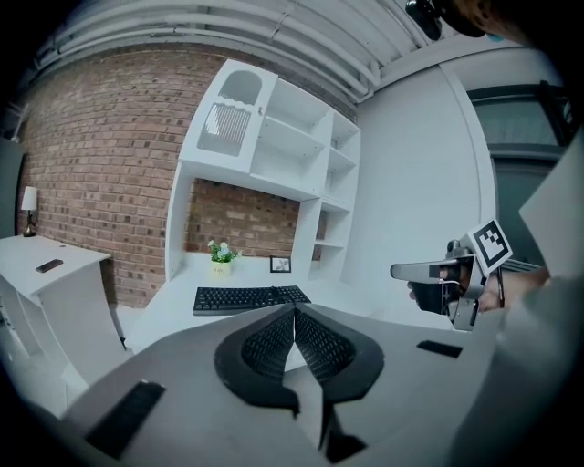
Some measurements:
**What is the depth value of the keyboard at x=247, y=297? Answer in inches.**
Approx. 18.6 in.

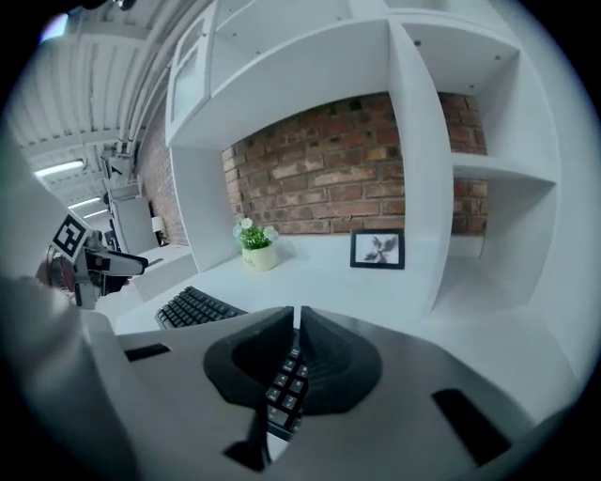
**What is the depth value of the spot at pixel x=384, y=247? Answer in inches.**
Approx. 13.9 in.

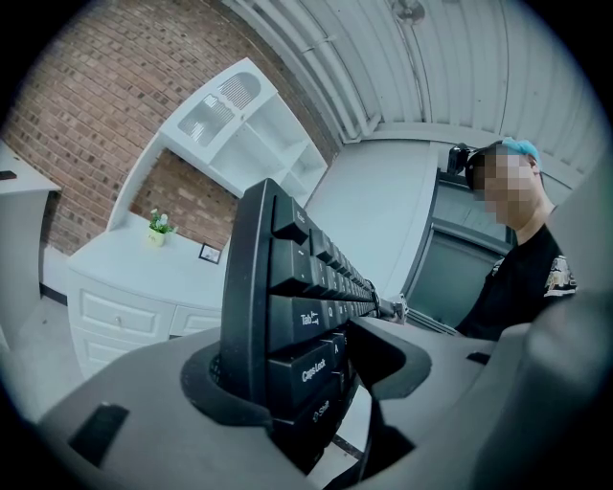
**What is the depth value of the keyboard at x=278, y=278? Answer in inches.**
Approx. 2.6 in.

